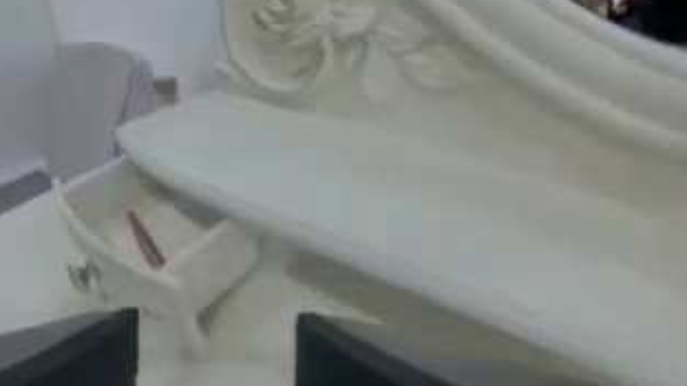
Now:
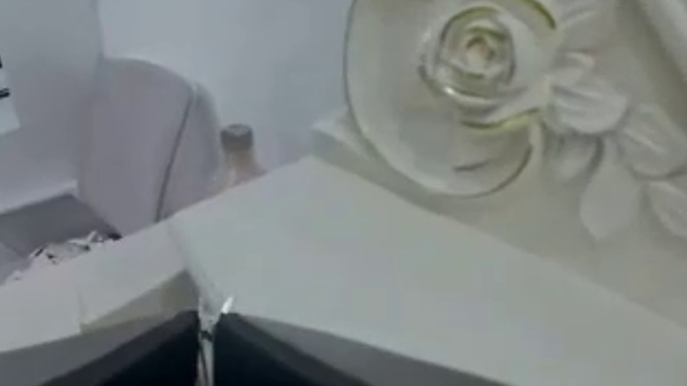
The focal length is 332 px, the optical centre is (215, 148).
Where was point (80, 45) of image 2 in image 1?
[37, 35]
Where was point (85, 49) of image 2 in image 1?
[42, 39]
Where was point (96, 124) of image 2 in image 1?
[58, 103]
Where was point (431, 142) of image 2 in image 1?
[276, 61]
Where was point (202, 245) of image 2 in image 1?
[134, 141]
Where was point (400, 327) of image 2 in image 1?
[246, 158]
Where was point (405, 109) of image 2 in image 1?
[258, 43]
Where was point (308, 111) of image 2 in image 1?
[215, 61]
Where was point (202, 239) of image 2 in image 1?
[135, 137]
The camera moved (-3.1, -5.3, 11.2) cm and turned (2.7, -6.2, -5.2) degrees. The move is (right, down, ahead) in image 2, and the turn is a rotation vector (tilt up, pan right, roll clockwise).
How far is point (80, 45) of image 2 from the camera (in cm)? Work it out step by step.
In image 1: (37, 35)
Lens distortion: too large to triangulate
Estimated depth ≈ 78.7 cm
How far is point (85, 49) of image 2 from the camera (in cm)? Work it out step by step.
In image 1: (42, 39)
Lens distortion: too large to triangulate
Estimated depth ≈ 79.6 cm
